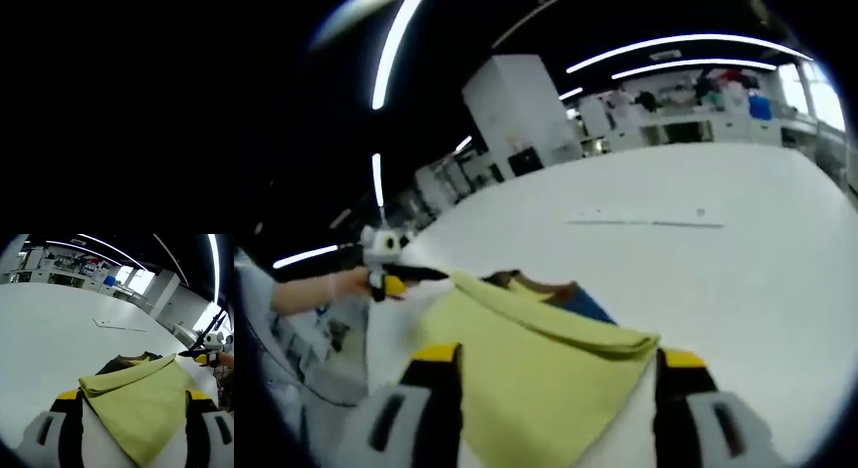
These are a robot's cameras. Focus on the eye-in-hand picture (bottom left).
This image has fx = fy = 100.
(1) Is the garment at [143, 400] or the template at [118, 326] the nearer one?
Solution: The garment.
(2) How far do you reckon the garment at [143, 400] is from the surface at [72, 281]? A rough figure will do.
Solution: Around 327 centimeters.
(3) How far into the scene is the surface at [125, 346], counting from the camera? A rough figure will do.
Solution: Around 34 centimeters.
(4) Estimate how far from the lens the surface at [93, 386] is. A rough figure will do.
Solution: Around 16 centimeters.
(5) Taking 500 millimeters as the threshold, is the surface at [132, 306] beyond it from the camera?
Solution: Yes.
